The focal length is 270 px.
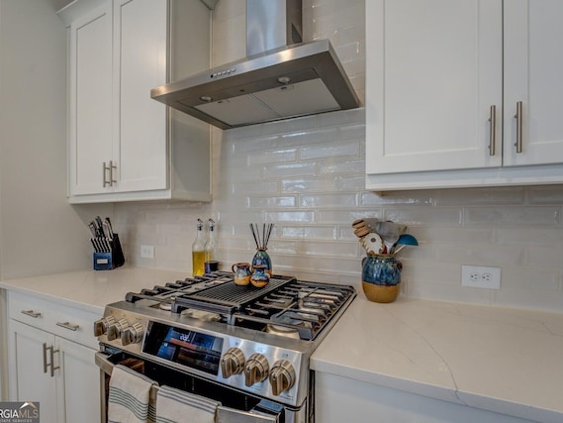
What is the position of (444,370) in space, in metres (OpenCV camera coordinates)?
(0.39, 0.38, 0.63)

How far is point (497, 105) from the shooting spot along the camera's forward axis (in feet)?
2.66

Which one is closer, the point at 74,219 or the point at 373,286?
the point at 373,286

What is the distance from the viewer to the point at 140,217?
204 cm

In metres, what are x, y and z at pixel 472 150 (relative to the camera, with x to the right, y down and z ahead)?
(0.61, -0.19, 0.84)

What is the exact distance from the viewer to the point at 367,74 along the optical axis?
100 cm

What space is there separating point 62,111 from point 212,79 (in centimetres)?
153

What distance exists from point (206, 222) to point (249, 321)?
95 cm

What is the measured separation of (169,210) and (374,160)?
1437 mm

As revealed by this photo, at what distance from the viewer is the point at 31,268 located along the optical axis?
69.7 inches

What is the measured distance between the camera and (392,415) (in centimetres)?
66

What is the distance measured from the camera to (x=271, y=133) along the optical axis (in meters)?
1.54

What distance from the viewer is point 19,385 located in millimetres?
1584

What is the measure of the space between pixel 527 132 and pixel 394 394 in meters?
0.82

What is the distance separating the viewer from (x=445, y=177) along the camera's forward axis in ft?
2.94

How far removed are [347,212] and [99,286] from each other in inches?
53.5

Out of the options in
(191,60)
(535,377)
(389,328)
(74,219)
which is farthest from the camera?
(74,219)

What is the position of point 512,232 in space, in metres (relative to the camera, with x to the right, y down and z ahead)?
(0.92, 0.08, 1.05)

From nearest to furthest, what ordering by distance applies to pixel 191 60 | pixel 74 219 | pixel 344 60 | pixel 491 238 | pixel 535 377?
pixel 535 377, pixel 491 238, pixel 344 60, pixel 191 60, pixel 74 219

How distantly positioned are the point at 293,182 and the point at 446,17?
35.8 inches

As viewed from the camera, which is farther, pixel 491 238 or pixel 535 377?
pixel 491 238

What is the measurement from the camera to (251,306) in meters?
0.98
